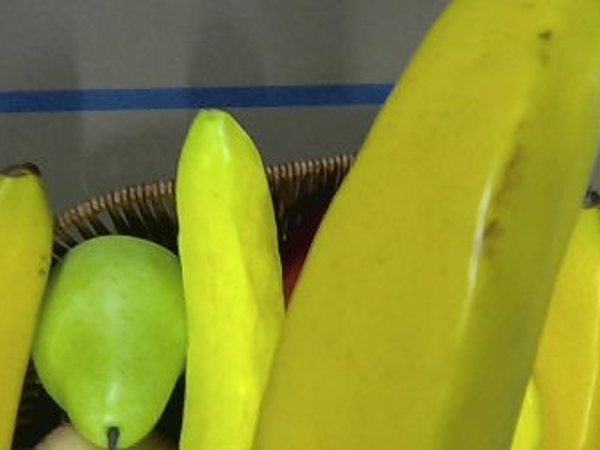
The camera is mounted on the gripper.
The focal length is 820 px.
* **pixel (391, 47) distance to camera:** 401 mm
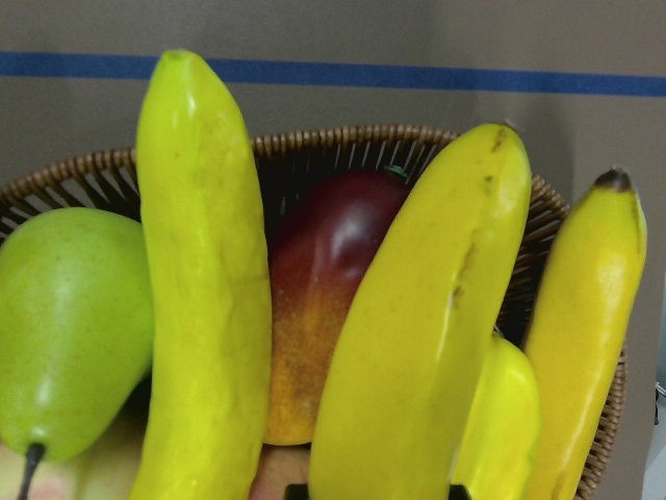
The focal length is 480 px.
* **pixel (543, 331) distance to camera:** 190 mm
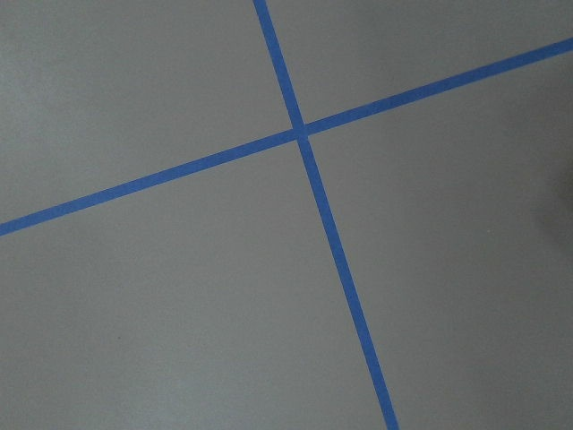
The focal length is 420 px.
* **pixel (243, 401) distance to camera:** 369 mm
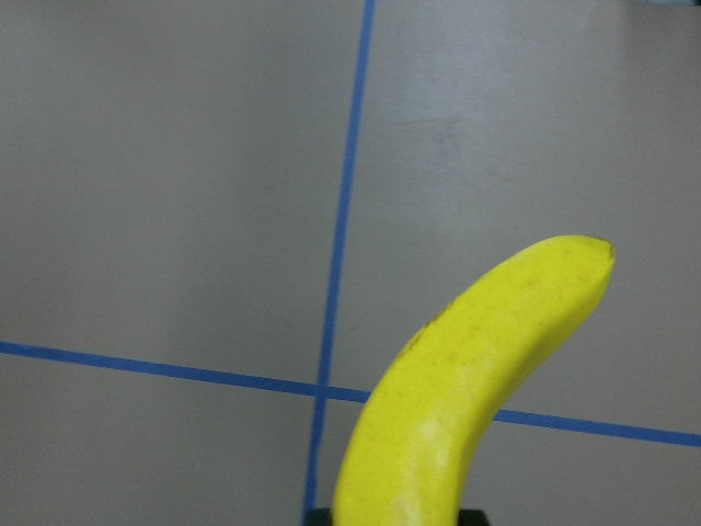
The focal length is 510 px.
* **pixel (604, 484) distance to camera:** 418 mm
